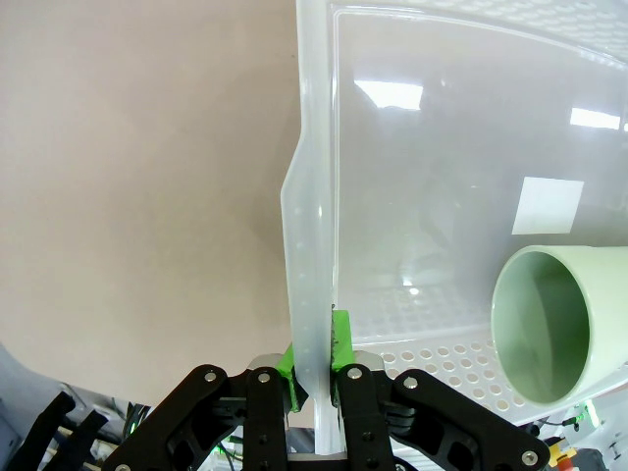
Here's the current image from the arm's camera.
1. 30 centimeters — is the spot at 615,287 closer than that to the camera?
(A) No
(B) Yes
(B)
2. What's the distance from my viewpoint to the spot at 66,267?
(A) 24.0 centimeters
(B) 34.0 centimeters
(A)
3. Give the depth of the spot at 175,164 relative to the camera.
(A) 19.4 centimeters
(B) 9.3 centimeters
(A)
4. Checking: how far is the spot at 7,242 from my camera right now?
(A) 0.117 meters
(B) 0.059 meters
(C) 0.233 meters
(C)
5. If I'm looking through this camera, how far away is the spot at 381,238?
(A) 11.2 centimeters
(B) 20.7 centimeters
(B)
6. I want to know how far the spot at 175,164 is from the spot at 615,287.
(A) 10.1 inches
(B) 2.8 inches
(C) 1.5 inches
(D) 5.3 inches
(A)
